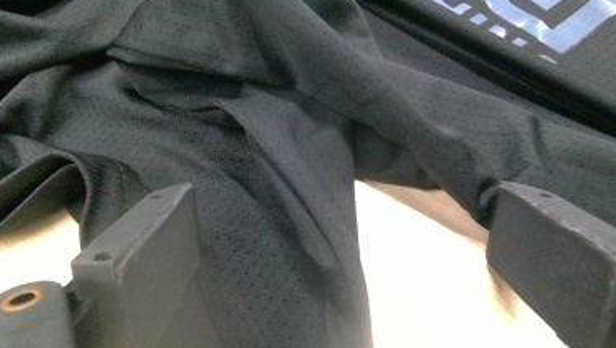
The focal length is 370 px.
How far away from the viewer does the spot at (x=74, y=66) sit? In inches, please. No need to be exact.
5 inches
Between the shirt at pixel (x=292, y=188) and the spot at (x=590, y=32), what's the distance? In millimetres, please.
144 millimetres
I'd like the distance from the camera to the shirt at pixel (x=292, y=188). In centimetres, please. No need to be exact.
10 centimetres
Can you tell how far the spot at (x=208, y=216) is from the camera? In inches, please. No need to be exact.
4 inches
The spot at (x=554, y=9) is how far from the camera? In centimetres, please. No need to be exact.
15 centimetres
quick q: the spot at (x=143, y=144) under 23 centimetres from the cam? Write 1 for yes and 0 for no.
1
